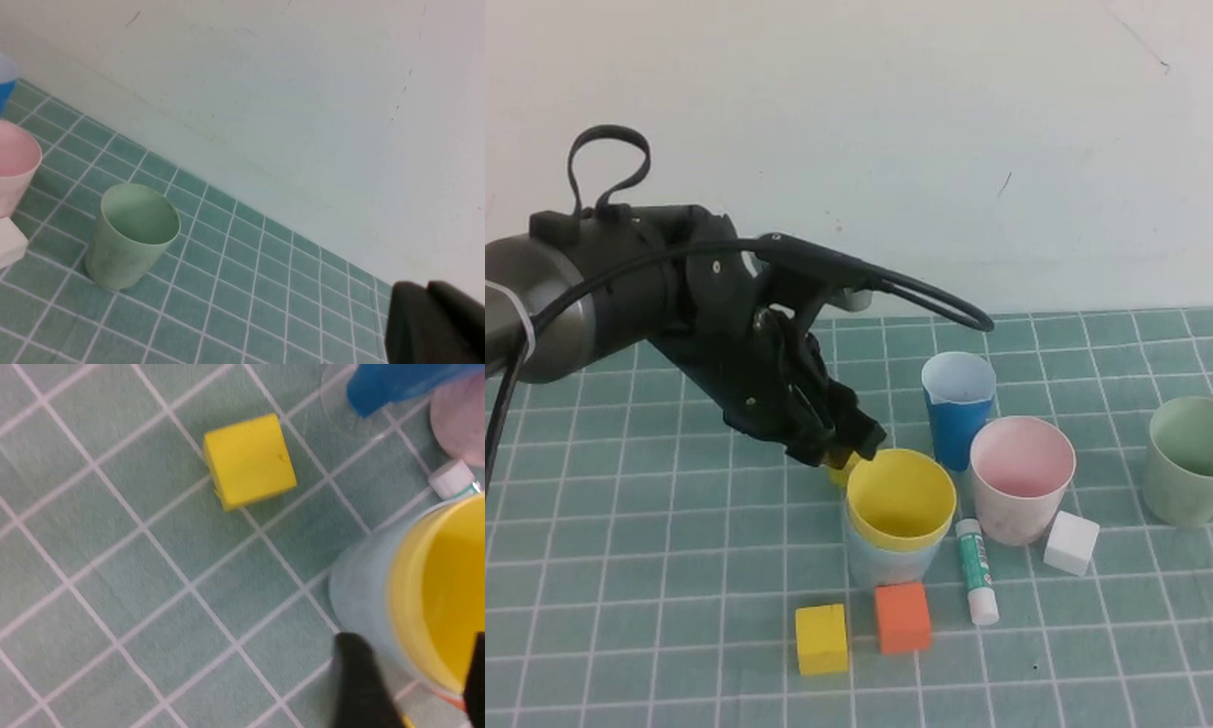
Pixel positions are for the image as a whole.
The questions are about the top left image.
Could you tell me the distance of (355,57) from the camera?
1.835 feet

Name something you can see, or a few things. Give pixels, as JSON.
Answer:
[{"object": "green cup", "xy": [132, 236]}]

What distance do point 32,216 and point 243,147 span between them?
29.3 cm

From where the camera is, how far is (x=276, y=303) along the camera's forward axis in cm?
57.6

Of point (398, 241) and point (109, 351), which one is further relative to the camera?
point (398, 241)

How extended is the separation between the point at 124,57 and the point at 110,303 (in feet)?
1.068

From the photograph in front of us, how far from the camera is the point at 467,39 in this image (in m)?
0.528

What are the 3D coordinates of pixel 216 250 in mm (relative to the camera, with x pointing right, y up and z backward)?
(-27, -81, -590)

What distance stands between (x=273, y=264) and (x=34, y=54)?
432mm

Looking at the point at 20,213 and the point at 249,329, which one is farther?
the point at 249,329

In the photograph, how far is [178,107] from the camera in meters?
0.633

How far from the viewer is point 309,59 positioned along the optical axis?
569 mm

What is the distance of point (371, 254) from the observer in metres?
0.718

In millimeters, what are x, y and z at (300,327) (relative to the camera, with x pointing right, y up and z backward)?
(78, -171, -566)

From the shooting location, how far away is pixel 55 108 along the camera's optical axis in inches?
24.84

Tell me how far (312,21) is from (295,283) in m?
0.338

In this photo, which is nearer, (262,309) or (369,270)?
(262,309)

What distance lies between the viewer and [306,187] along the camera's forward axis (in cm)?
67.1
